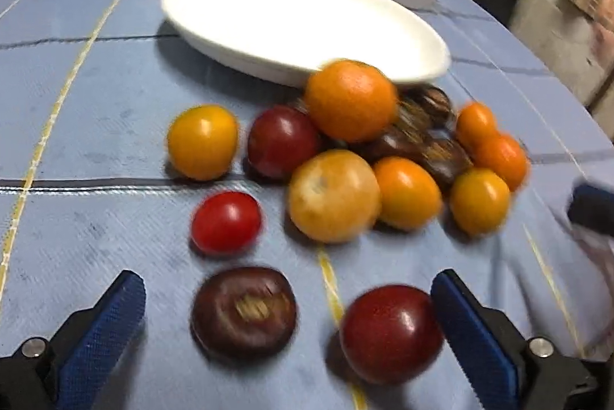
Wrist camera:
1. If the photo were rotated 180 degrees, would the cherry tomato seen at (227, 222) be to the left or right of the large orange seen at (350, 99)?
right
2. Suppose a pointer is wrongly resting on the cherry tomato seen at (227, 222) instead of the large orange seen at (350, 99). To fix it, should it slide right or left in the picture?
right
